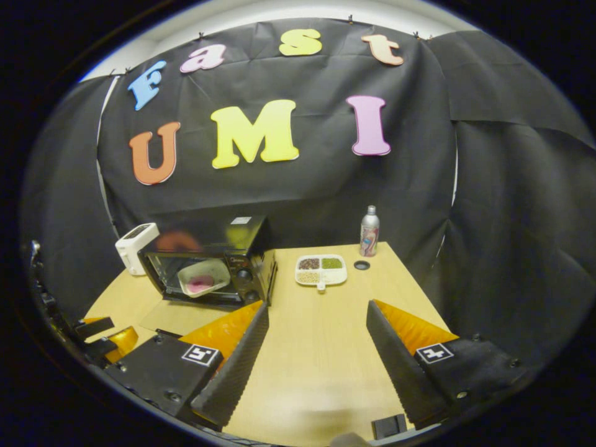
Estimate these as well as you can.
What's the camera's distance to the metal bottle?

Approximately 0.619 m.

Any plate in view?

Yes.

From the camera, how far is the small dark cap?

Approximately 0.600 m.

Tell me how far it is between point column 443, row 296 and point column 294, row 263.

Approximately 0.837 m.

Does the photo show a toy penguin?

No.

